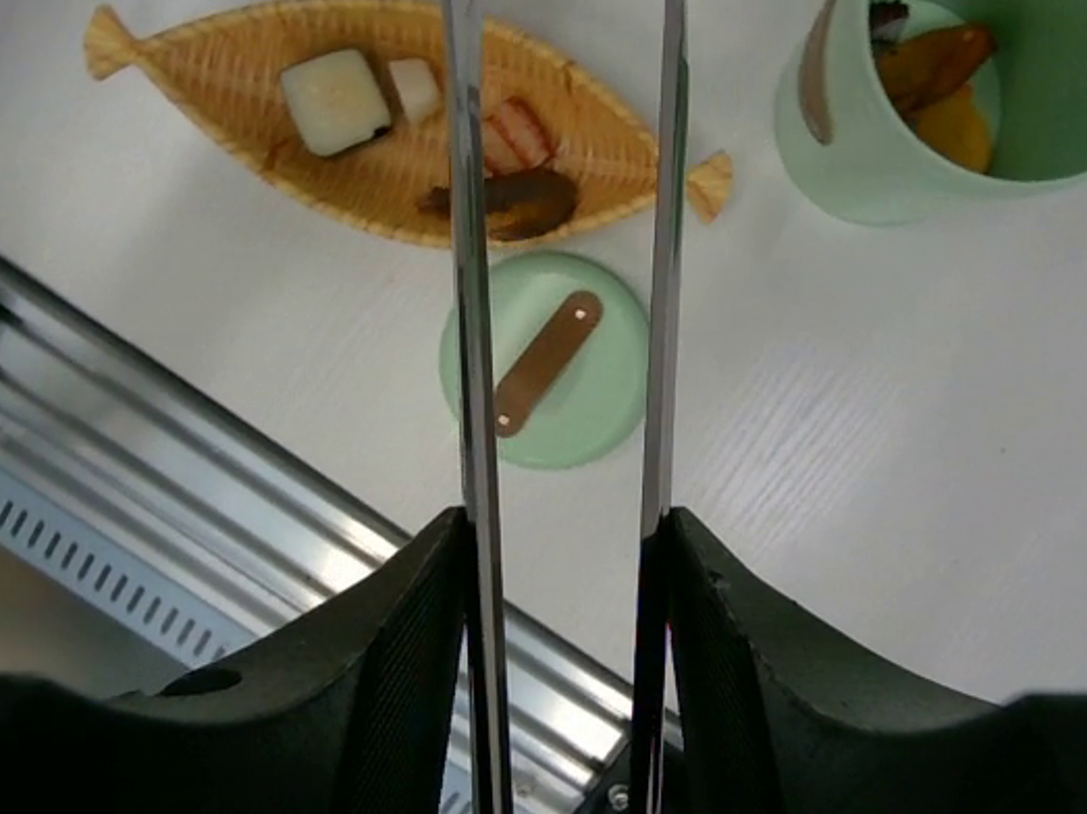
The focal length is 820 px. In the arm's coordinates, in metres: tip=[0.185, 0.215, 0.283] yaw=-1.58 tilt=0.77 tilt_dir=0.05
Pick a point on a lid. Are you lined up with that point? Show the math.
Lid: at (545, 362)
Going straight down, the gripper lands at: (598, 391)
Error right in the image ≈ -0.024 m
Error up in the image ≈ 0.015 m
Image right, in the arm's axes = (cos(yaw), sin(yaw)) = (cos(-1.58), sin(-1.58)) = (-0.009, -1.000)
Image up, in the arm's axes = (-sin(yaw), cos(yaw)) = (1.000, -0.009)
Move = error right * image right + error up * image up = -0.024 * (-0.009, -1.000) + 0.015 * (1.000, -0.009) = (0.015, 0.024) m
Goal = tip + move = (0.185, 0.215) + (0.015, 0.024) = (0.200, 0.239) m
Length of the move = sqrt(0.015^2 + 0.024^2) = 0.028 m
Lined up (within 0.02 m)? 0.028 >= 0.02, so no
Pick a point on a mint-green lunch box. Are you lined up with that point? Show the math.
Mint-green lunch box: at (1021, 67)
Going straight down, the gripper lands at: (598, 391)
Error right in the image ≈ 0.182 m
Error up in the image ≈ 0.147 m
Image right, in the arm's axes = (cos(yaw), sin(yaw)) = (cos(-1.58), sin(-1.58)) = (-0.009, -1.000)
Image up, in the arm's axes = (-sin(yaw), cos(yaw)) = (1.000, -0.009)
Move = error right * image right + error up * image up = 0.182 * (-0.009, -1.000) + 0.147 * (1.000, -0.009) = (0.145, -0.183) m
Goal = tip + move = (0.185, 0.215) + (0.145, -0.183) = (0.330, 0.032) m
Length of the move = sqrt(0.145^2 + (-0.183)^2) = 0.233 m
Lined up (within 0.02 m)? 0.233 >= 0.02, so no
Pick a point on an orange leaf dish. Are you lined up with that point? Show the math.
Orange leaf dish: at (192, 55)
Going straight down, the gripper lands at: (598, 391)
Error right in the image ≈ -0.185 m
Error up in the image ≈ 0.152 m
Image right, in the arm's axes = (cos(yaw), sin(yaw)) = (cos(-1.58), sin(-1.58)) = (-0.009, -1.000)
Image up, in the arm's axes = (-sin(yaw), cos(yaw)) = (1.000, -0.009)
Move = error right * image right + error up * image up = -0.185 * (-0.009, -1.000) + 0.152 * (1.000, -0.009) = (0.154, 0.184) m
Goal = tip + move = (0.185, 0.215) + (0.154, 0.184) = (0.339, 0.399) m
Length of the move = sqrt(0.154^2 + 0.184^2) = 0.240 m
Lined up (within 0.02 m)? 0.240 >= 0.02, so no
